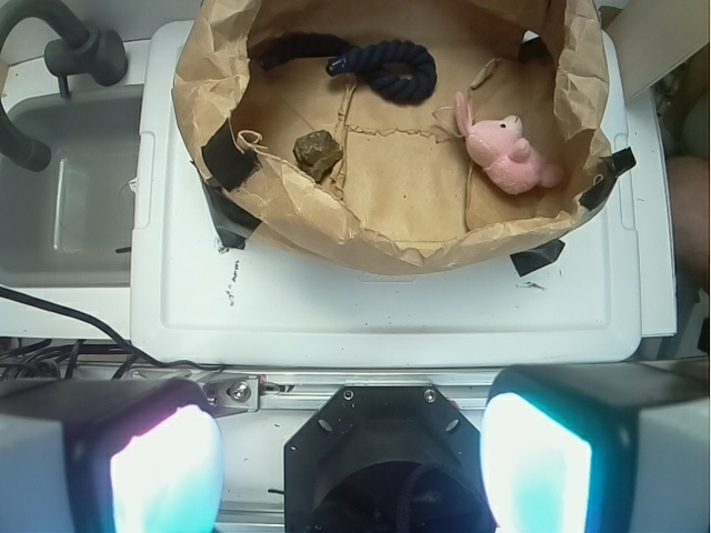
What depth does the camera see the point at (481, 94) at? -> About 11.4 inches
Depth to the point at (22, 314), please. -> About 11.8 inches
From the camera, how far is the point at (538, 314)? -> About 11.1 inches
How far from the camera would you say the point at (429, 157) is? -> About 11.8 inches
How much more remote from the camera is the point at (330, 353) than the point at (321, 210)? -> About 4.2 inches
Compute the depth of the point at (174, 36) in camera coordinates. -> About 12.3 inches
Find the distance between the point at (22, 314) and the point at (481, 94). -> About 17.0 inches
